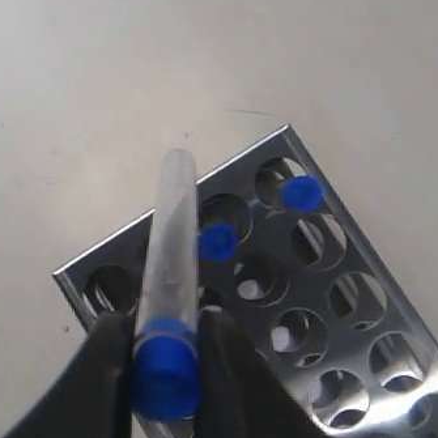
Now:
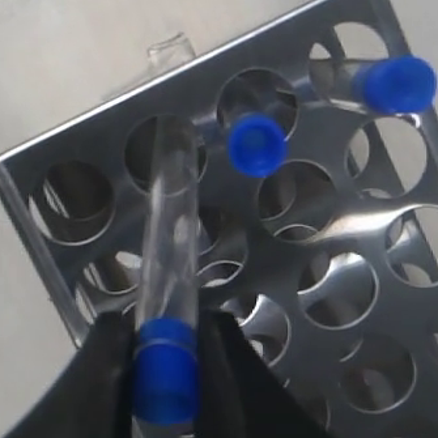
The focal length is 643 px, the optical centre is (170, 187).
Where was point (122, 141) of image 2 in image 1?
[139, 250]
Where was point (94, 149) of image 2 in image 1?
[122, 257]
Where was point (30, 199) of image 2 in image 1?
[83, 294]
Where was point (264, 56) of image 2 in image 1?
[226, 185]
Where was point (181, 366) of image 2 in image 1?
moved
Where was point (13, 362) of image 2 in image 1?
hidden
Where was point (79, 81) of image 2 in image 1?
[117, 216]
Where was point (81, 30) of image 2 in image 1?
[116, 180]
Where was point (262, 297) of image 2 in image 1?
hidden
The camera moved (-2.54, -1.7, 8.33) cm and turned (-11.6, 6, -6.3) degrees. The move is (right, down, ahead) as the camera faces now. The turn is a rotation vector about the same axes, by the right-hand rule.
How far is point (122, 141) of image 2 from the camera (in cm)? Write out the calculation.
Match in image 1: (139, 250)
Lens distortion: small
With the camera's turn undone = (139, 250) rotated by (11.6, -6, 6.3) degrees = (71, 112)
Parallax in x = 71 - 122 = -51 px
Pixels from centre = 71 - 170 = -99 px
Depth = (focal length * move right - pixels from centre * move ahead) / parallax = (643 * (-2.54) - (-99) * 8.33) / (-51) = (-1633.22 - (-824.67)) / (-51) = -808.55 / (-51) = 15.9 cm
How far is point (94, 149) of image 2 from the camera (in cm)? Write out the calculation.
Match in image 1: (122, 257)
Lens distortion: small
With the camera's turn undone = (122, 257) rotated by (11.6, -6, 6.3) degrees = (53, 117)
Parallax in x = 53 - 94 = -41 px
Pixels from centre = 53 - 170 = -117 px
Depth = (focal length * move right - pixels from centre * move ahead) / parallax = (643 * (-2.54) - (-117) * 8.33) / (-41) = (-1633.22 - (-974.61)) / (-41) = -658.61 / (-41) = 16.1 cm
